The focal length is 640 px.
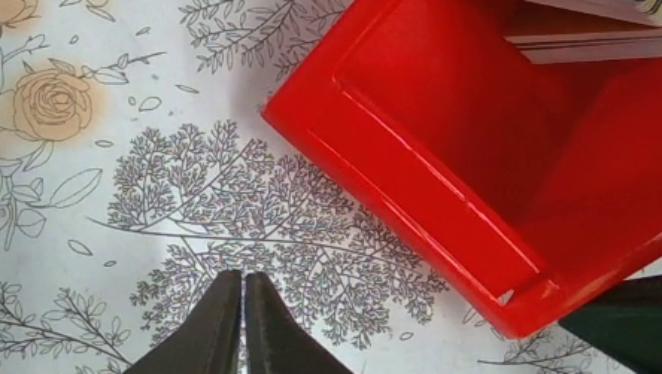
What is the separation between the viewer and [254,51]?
245 mm

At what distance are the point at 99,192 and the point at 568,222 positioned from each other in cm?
16.9

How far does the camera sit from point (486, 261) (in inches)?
8.71

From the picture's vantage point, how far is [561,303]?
8.50 inches

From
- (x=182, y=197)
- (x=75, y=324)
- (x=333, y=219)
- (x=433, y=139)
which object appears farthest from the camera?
(x=433, y=139)

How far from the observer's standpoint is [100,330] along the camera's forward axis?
0.665ft

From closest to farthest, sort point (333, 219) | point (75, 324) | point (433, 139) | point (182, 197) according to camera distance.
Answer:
1. point (75, 324)
2. point (182, 197)
3. point (333, 219)
4. point (433, 139)

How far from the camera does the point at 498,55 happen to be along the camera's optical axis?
28.6cm

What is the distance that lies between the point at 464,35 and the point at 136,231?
16.1cm

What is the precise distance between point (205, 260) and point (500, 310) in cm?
10.2

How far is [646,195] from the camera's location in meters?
0.22

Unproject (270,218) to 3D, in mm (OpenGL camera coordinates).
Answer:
(-23, -11, -233)

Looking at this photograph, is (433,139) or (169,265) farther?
(433,139)

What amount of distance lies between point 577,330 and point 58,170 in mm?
183

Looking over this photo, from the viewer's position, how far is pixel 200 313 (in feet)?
0.36

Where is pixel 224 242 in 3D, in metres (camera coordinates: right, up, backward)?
(-0.038, -0.020, -0.225)

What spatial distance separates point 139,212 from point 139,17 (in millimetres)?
73

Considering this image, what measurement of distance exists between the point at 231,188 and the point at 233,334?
5.16 inches

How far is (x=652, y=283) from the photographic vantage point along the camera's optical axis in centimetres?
20.9

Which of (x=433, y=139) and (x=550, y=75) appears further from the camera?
(x=550, y=75)

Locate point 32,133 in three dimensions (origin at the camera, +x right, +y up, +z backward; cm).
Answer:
(-10.1, 1.8, -20.7)

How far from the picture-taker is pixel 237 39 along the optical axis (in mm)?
243

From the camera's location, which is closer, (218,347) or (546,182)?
(218,347)
